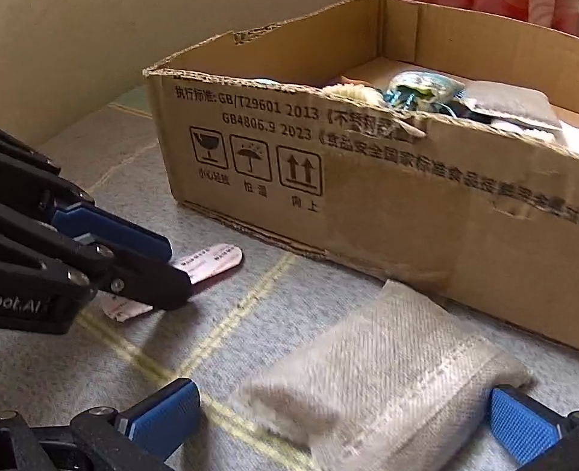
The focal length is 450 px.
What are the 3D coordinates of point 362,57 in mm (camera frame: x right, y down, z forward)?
(57, -150, 352)

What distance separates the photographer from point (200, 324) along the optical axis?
179 mm

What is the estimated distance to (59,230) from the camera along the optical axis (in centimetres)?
16.3

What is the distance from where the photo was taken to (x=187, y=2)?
41.6 cm

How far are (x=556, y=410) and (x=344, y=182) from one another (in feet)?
0.38

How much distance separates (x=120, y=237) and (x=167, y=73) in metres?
0.07

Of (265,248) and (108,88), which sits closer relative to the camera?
(265,248)

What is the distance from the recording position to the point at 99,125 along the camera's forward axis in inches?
13.27

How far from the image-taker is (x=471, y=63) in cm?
33.0

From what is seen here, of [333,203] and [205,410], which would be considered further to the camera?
[333,203]

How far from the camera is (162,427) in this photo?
4.11 inches

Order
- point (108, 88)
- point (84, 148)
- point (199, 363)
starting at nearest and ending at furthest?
point (199, 363), point (84, 148), point (108, 88)

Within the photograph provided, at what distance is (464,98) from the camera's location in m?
0.26

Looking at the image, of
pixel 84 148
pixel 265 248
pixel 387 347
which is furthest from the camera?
pixel 84 148

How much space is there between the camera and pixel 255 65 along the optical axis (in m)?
0.25

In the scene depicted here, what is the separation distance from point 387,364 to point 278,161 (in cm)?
8.9

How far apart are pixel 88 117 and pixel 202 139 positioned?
0.22 meters

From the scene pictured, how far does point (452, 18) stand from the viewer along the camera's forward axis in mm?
319

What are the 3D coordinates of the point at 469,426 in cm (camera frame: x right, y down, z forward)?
(5.6, 6.0, 12.5)

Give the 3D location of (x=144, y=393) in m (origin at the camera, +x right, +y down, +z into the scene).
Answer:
(-0.056, 0.057, 0.155)

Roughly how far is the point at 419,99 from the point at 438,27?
0.455ft

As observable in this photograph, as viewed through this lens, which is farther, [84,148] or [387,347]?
[84,148]

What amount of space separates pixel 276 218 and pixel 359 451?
0.368 feet
